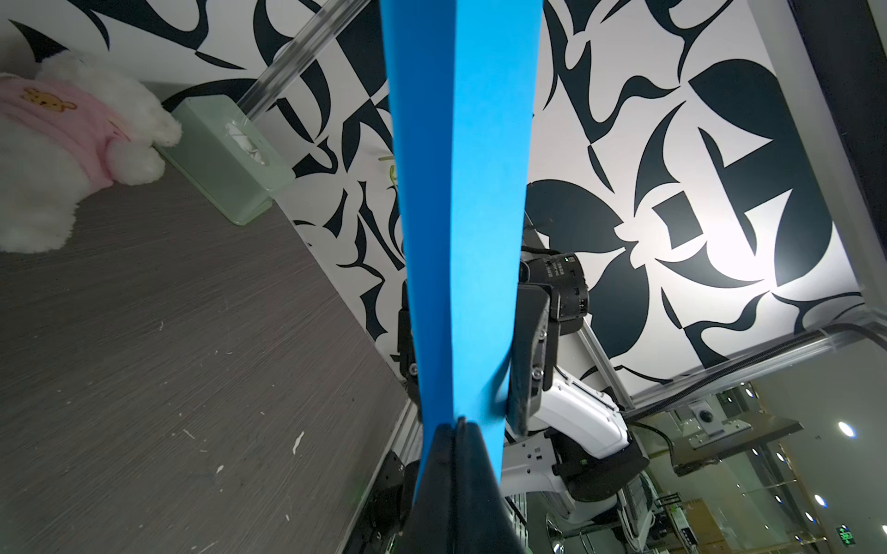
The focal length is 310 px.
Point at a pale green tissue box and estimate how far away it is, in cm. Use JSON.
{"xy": [223, 154], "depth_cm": 53.5}
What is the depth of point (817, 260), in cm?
59.6
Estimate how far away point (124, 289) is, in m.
0.401
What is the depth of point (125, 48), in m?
0.462
